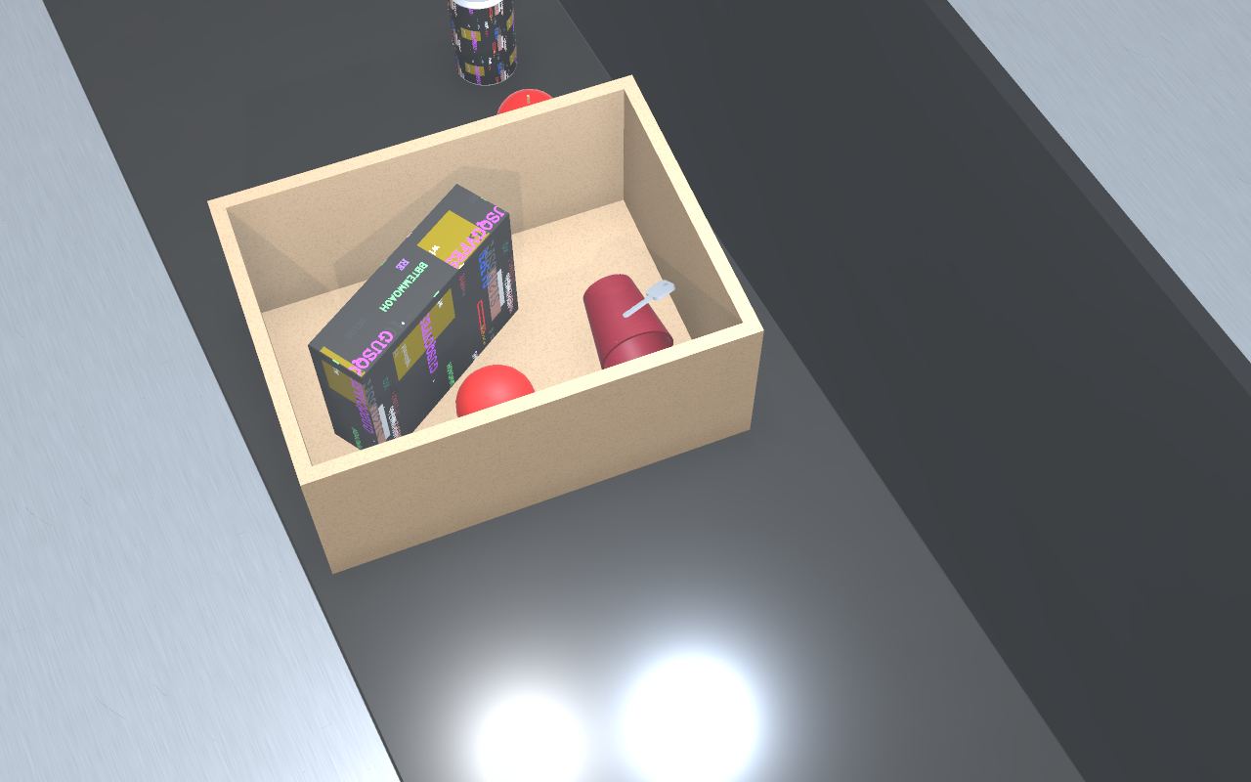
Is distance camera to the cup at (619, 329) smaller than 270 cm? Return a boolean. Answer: true
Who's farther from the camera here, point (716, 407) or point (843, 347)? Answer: Of point (716, 407) and point (843, 347), the more remote from the camera is point (843, 347).
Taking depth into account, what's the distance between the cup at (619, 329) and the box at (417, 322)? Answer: The Euclidean distance from the cup at (619, 329) to the box at (417, 322) measures 19 cm.
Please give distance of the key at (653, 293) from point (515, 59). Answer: The key at (653, 293) and point (515, 59) sit about 37 cm from each other.
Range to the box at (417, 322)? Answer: From where the picture was taken, the box at (417, 322) is about 139 cm away.
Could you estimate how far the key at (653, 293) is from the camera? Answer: The estimated depth of the key at (653, 293) from the camera is 149 cm.
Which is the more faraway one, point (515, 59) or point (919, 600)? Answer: Between point (515, 59) and point (919, 600), the object deeper in the scene is point (515, 59).
